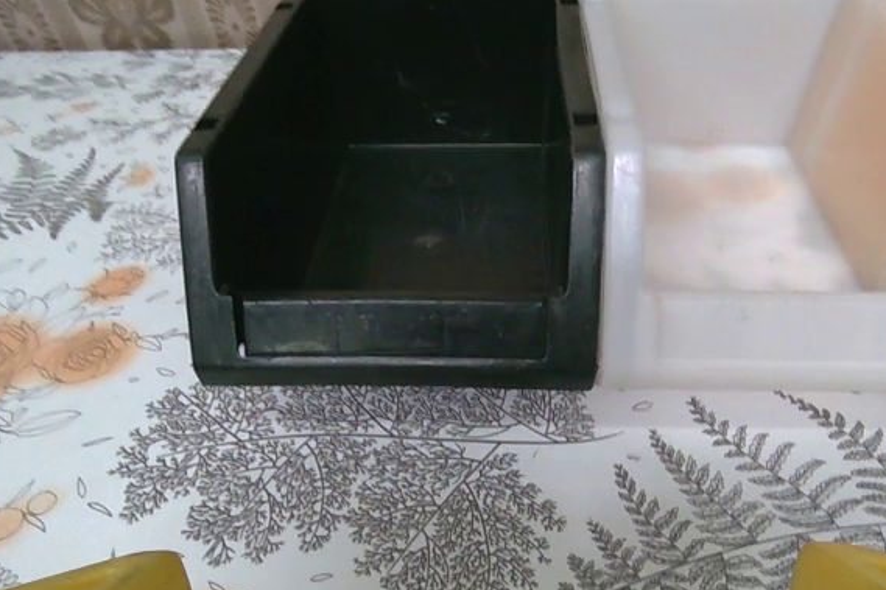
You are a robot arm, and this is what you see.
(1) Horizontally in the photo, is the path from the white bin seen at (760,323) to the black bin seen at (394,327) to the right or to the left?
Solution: left
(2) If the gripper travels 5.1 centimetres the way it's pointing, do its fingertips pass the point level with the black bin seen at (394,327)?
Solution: no
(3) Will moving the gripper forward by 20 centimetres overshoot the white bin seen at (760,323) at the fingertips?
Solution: yes
